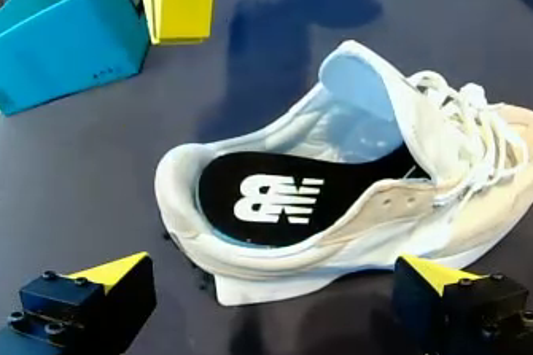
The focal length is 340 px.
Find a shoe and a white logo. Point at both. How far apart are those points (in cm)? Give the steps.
Shoe: at (385, 164), depth ≈ 20.1 cm
White logo: at (272, 196), depth ≈ 18.8 cm
Gap across the image ≈ 7.2 cm
Depth gap = 20.1 − 18.8 = 1.3 cm
Straight-line distance = √(gap across the image² + depth gap²) = √(7.2² + 1.3²) = 7.3 cm
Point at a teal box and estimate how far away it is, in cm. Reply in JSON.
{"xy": [67, 35], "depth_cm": 36.0}
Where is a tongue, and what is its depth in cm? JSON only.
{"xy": [354, 72], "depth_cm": 16.2}
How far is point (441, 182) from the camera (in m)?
0.147
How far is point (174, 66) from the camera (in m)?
0.419
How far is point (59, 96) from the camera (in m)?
0.437
